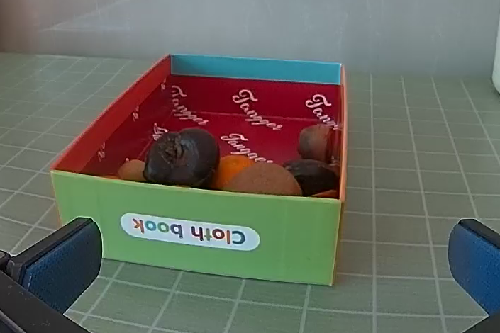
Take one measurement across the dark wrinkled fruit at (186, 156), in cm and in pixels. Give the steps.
Actual span ~ 4.6 cm
Endpoints: (148, 153), (218, 159)
Span in pixels = sqrt((218 - 148)**2 + (159 - 153)**2) = 70 px
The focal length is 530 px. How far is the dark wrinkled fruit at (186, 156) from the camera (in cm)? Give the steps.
Distance from the camera = focal length * actual span / span in pixels = 530 * 4.6 / 70 = 34.8 cm
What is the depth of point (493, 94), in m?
0.582
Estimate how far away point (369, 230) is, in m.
0.343
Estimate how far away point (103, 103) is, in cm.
53.7
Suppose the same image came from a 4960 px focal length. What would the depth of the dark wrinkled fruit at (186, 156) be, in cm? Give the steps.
Distance from the camera = focal length * actual span / span in pixels = 4960 * 4.6 / 70 = 325.9 cm
